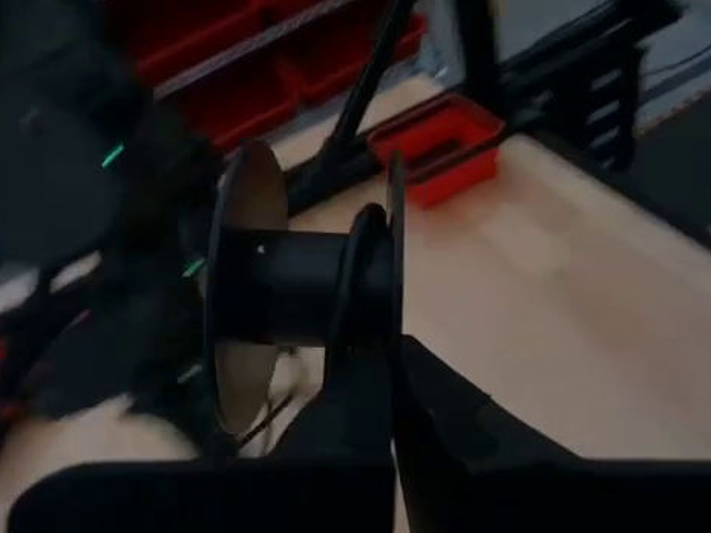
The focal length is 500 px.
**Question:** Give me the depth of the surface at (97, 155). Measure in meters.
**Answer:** 0.215

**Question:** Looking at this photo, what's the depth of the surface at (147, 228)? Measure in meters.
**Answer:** 0.259

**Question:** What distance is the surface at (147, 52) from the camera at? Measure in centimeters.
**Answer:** 165.7

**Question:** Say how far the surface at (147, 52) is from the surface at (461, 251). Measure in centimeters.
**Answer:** 159.8

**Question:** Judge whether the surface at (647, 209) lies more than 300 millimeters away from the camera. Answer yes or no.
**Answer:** yes

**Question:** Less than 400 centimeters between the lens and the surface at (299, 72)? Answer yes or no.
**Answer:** yes

